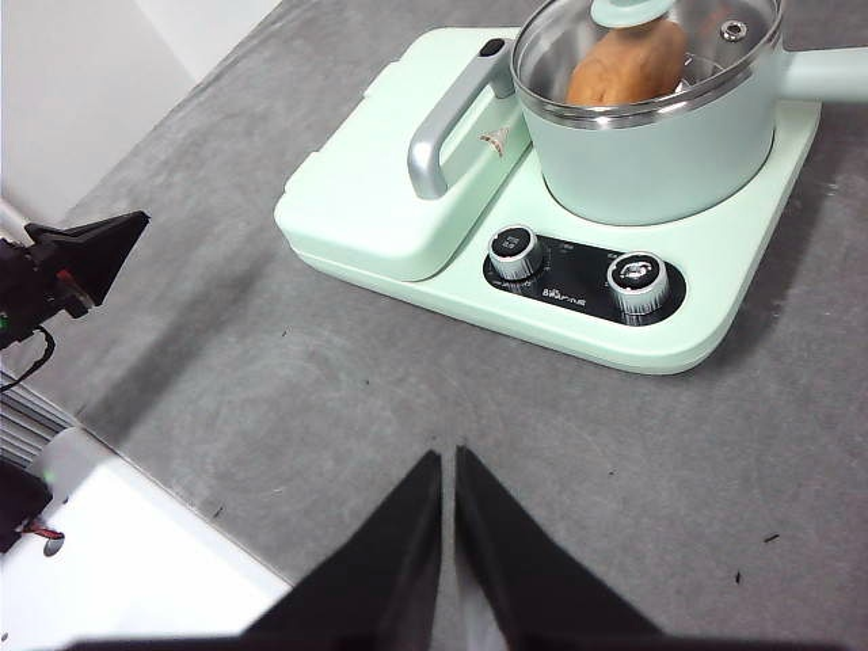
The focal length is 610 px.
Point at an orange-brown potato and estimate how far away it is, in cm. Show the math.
Position in the image: (624, 69)
Opposite edges: (572, 79), (685, 51)
Size in pixels = √((685 − 572)² + (79 − 51)²) = 116 px
Actual size ≈ 6.7 cm
Distance from the camera = focal length × actual size ÷ size in pixels = 610 × 6.7 ÷ 116 = 35.2 cm
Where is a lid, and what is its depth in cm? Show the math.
Position in the image: (648, 56)
Opposite edges: (511, 64), (750, 64)
Size in pixels = 750 − 511 = 239 px
Actual size ≈ 13.9 cm
Distance from the camera = focal length × actual size ÷ size in pixels = 610 × 13.9 ÷ 239 = 35.5 cm
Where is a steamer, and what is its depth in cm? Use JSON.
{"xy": [651, 156], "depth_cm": 34.6}
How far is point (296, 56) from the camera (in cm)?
84.9
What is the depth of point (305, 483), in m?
0.437
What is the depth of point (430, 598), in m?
0.106
